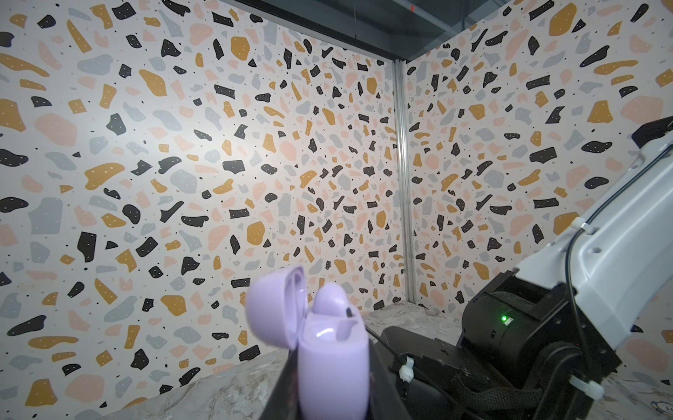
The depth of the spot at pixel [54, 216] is 47.1 cm.
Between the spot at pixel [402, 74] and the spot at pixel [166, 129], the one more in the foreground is the spot at pixel [166, 129].
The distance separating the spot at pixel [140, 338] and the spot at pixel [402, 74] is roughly 119.2 cm.
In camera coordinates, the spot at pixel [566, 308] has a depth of 16.5 cm.
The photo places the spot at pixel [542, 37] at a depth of 63.7 cm.
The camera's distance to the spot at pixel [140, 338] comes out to 54.6 cm.
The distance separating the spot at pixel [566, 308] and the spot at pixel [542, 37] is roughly 81.1 cm.
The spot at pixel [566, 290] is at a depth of 17.0 cm.
